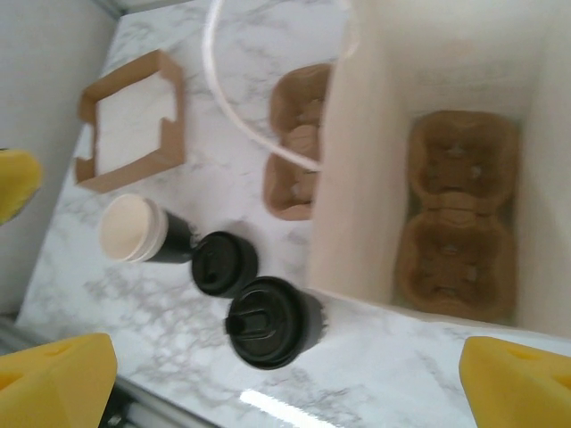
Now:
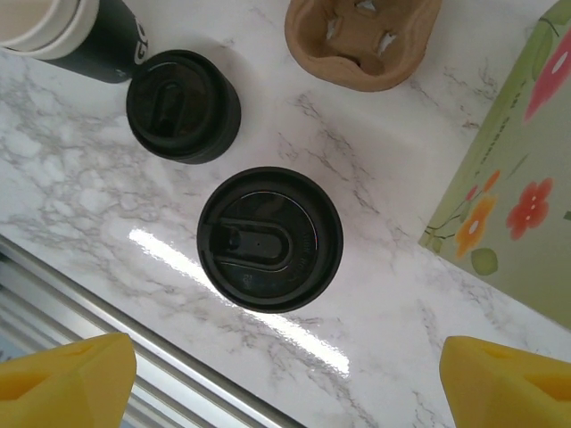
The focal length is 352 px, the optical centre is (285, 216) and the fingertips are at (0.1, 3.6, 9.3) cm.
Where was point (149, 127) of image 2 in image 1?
[203, 280]
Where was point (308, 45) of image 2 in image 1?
[279, 205]
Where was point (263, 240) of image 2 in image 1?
[256, 319]
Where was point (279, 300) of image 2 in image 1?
[275, 353]
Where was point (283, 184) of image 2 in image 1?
[261, 284]
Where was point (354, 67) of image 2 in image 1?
[303, 207]
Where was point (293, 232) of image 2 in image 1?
[270, 309]
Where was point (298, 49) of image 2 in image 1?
[272, 209]
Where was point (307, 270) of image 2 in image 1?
[285, 329]
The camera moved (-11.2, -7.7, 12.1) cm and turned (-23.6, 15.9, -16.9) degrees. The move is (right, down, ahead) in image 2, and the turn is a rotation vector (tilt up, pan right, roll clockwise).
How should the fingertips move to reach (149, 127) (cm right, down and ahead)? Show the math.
In image 1: (203, 280)
Lens distortion: small
Without the rotation = (203, 280) rotated by (23.6, -15.9, 16.9) degrees = (91, 86)
Disparity in x = 91 - 149 = -58 px
Pixels from centre = 91 - 285 = -194 px
Depth = (focal length * move right - pixels from centre * move ahead) / disparity = (352 * (-11.2) - (-194) * 12.1) / (-58) = (-3942.4 - (-2347.4)) / (-58) = -1595 / (-58) = 27.5 cm
Right of the camera = (x - centre x) * depth / focal length = (149 - 285) * 27.5 / 352 = -10.6 cm
Down from the camera = (y - centre y) * depth / focal length = (127 - 216) * 27.5 / 352 = -7.0 cm
Offset = (right, down, depth) - fingertips = (-10.6, -7.0, 27.5) - (0.1, 3.6, 9.3) = (-10.7, -10.6, 18.2) cm
Between the fingers? no
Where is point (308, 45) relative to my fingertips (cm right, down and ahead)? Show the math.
In image 1: (279, 205)
Lens distortion: small
Without the rotation = (279, 205) rotated by (23.6, -15.9, 16.9) degrees = (200, 28)
Disparity in x = 200 - 308 = -108 px
Pixels from centre = 200 - 285 = -85 px
Depth = (focal length * move right - pixels from centre * move ahead) / disparity = (352 * (-11.2) - (-85) * 12.1) / (-108) = (-3942.4 - (-1028.5)) / (-108) = -2913.9 / (-108) = 27.0 cm
Right of the camera = (x - centre x) * depth / focal length = (308 - 285) * 27.0 / 352 = 1.8 cm
Down from the camera = (y - centre y) * depth / focal length = (45 - 216) * 27.0 / 352 = -13.1 cm
Offset = (right, down, depth) - fingertips = (1.8, -13.1, 27.0) - (0.1, 3.6, 9.3) = (1.7, -16.7, 17.7) cm
Between the fingers? no
